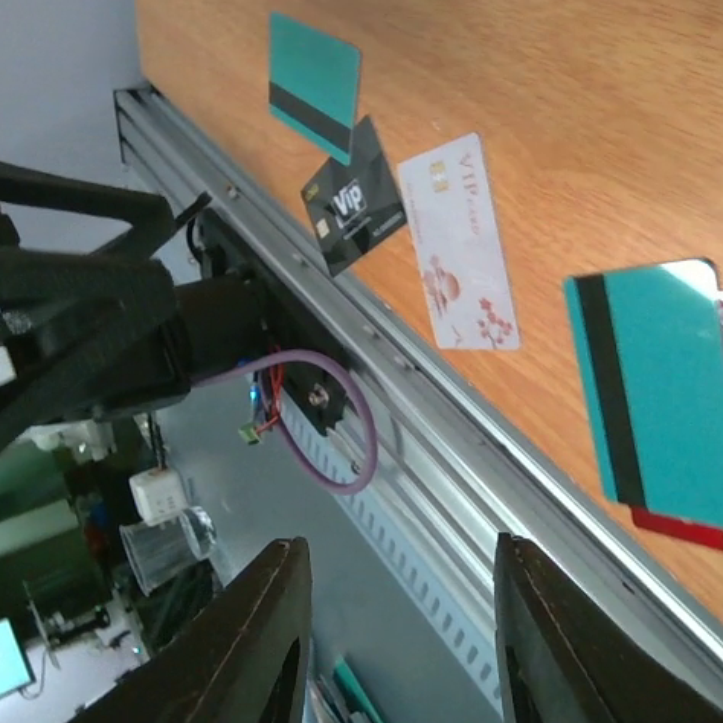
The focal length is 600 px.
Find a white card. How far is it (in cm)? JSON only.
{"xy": [444, 189], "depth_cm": 24.7}
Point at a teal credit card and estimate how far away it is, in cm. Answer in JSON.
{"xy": [652, 354], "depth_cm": 19.1}
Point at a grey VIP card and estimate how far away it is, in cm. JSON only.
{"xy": [353, 202], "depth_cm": 30.4}
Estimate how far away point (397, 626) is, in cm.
40.1
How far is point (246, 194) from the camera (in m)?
0.405
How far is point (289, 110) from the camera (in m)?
0.327
